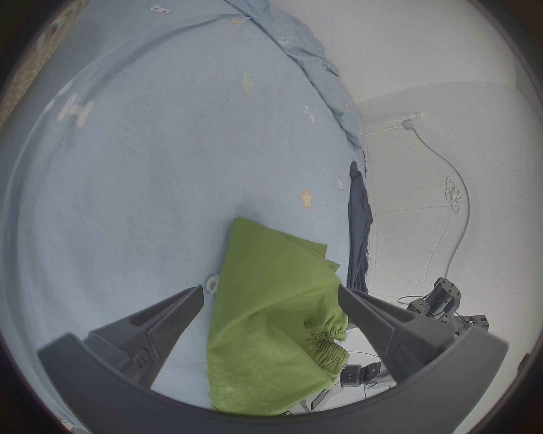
lens-to-surface at (x=355, y=181) distance ... 0.535 m
viewer distance to the surface at (x=324, y=150) ... 0.366 m
the surface at (x=199, y=232) depth ... 0.126 m
spatial distance the surface at (x=324, y=150) to the surface at (x=355, y=181) ... 0.263 m
range the surface at (x=199, y=232) to the surface at (x=403, y=263) ... 0.966 m
the surface at (x=403, y=263)/the surface at (x=234, y=239) farther from lens ... The surface at (x=403, y=263)
